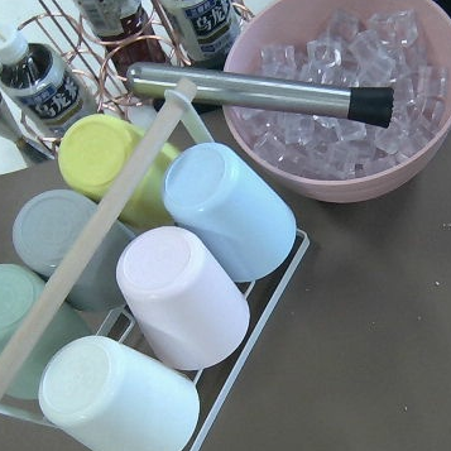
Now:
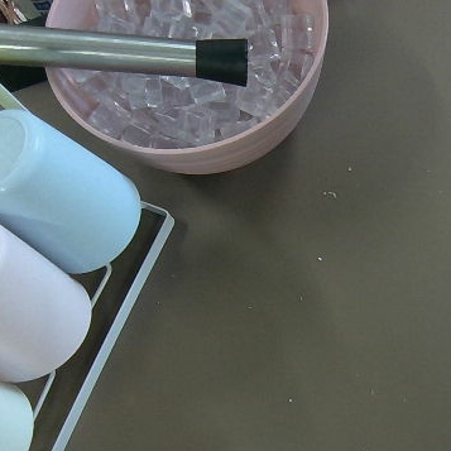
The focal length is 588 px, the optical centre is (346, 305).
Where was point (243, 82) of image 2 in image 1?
[385, 125]
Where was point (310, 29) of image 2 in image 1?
[443, 79]
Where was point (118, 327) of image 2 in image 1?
[257, 332]
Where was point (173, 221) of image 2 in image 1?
[309, 242]
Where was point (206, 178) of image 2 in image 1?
[338, 206]
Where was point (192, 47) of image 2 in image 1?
[347, 93]
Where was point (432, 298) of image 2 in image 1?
out of view
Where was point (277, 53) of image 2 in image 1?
[412, 99]
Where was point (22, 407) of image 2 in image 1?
[190, 392]
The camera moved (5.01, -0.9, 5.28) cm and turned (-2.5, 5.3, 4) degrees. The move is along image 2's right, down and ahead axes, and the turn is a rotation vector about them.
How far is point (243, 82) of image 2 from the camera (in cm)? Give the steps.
Same point in image 1: (385, 125)
Lens distortion: small
Corrected for the turn = (385, 125) rotated by (2.5, -5.3, -4) degrees = (317, 96)
Shift in x = 317 - 243 = 74 px
Pixels from centre = 317 - 346 = -29 px
Depth = (focal length * move right - pixels from centre * move ahead) / shift = (588 * 5.01 - (-29) * 5.28) / 74 = (2945.88 - (-153.12)) / 74 = 3099 / 74 = 41.9 cm
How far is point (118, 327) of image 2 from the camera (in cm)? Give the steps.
Same point in image 1: (257, 332)
Lens distortion: small
Corrected for the turn = (257, 332) rotated by (2.5, -5.3, -4) degrees = (202, 315)
Shift in x = 202 - 118 = 84 px
Pixels from centre = 202 - 346 = -144 px
Depth = (focal length * move right - pixels from centre * move ahead) / shift = (588 * 5.01 - (-144) * 5.28) / 84 = (2945.88 - (-760.32)) / 84 = 3706.2 / 84 = 44.1 cm
